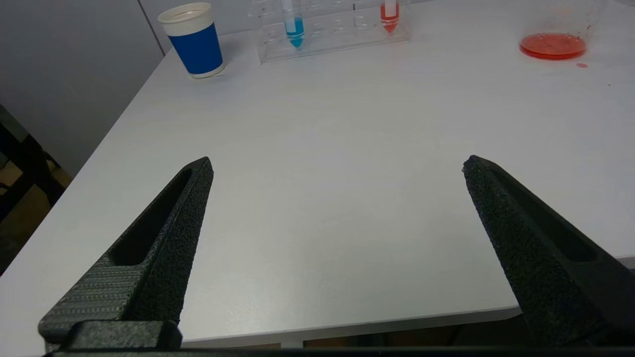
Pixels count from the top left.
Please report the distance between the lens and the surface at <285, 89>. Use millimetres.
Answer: 442 mm
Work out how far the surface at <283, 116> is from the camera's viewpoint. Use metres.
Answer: 0.393 m
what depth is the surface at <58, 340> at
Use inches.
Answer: 2.4 in
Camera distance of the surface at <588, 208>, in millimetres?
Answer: 240 mm
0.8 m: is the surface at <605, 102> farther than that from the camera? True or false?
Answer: false
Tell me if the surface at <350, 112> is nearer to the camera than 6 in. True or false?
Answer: false
